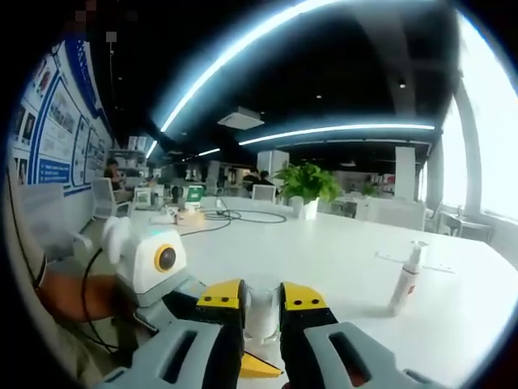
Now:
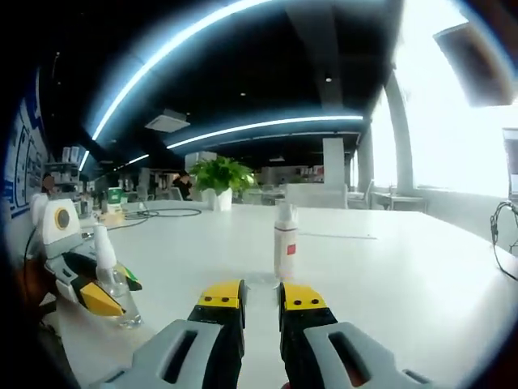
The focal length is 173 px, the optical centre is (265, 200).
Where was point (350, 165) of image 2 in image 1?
[420, 177]
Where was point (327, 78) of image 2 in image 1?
[401, 84]
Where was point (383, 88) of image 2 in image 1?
[453, 98]
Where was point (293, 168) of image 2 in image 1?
[364, 175]
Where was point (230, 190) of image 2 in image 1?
[318, 199]
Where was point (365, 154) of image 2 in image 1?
[435, 167]
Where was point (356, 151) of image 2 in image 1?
[426, 163]
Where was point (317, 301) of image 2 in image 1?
on the gripper
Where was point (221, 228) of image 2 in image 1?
[315, 243]
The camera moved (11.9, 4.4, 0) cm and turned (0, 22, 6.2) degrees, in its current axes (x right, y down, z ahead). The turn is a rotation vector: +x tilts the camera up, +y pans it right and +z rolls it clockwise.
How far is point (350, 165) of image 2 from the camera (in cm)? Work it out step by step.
In image 1: (420, 177)
Lens distortion: too large to triangulate
Depth by eye ~ 510.0 cm
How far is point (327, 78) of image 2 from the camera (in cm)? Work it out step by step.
In image 1: (401, 84)
Lens distortion: too large to triangulate
Depth by eye ~ 217.1 cm
